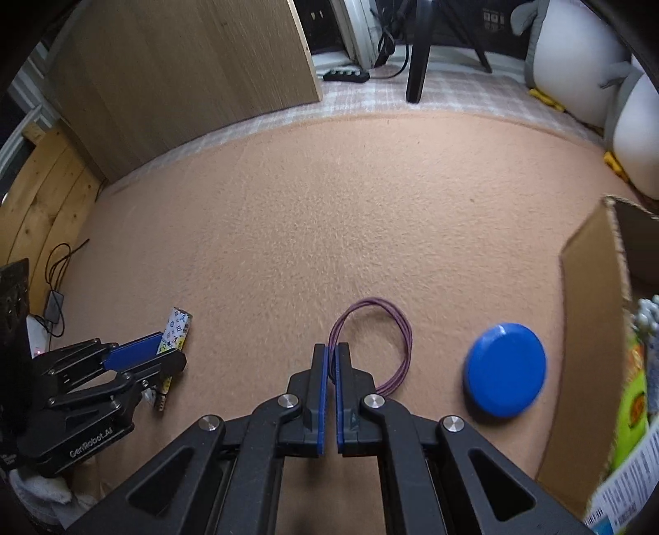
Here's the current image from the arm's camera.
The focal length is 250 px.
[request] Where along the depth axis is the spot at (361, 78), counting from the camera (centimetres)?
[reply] roughly 25.3 centimeters
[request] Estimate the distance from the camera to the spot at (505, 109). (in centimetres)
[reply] roughly 18.4 centimeters
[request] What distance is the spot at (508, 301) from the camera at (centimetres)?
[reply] roughly 12.4 centimeters
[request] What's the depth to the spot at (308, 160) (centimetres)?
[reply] roughly 21.0 centimeters
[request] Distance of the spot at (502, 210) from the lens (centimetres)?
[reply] roughly 14.4 centimeters
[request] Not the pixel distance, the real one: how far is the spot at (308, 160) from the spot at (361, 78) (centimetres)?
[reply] roughly 17.8 centimeters
